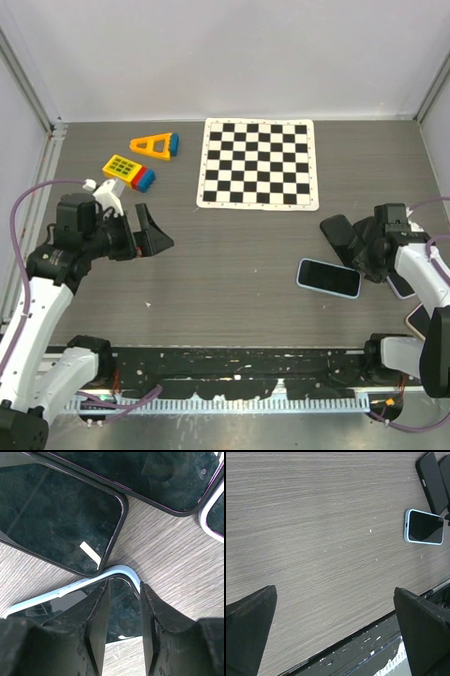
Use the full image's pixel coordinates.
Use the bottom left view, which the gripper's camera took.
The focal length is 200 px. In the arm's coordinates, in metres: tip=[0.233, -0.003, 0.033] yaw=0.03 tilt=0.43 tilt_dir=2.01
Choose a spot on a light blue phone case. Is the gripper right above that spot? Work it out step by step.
Light blue phone case: pixel (115, 569)
Going straight down, the gripper lands at: (127, 577)
Gap right in the picture ≈ -0.010 m
Gap up in the picture ≈ 0.005 m
Picture right, in the arm's axes = (cos(yaw), sin(yaw)) = (cos(0.03), sin(0.03)) = (1.000, 0.030)
Picture up, in the arm's axes = (-sin(yaw), cos(yaw)) = (-0.030, 1.000)
Move = gap right × picture right + gap up × picture up = -0.010 × (1.000, 0.030) + 0.005 × (-0.030, 1.000) = (-0.010, 0.005) m
Goal = tip + move = (0.233, -0.003) + (-0.010, 0.005) = (0.223, 0.002) m
Length of the move = √((-0.010)² + 0.005²) = 0.011 m
Lined up (within 0.02 m)? 0.011 < 0.02, so yes
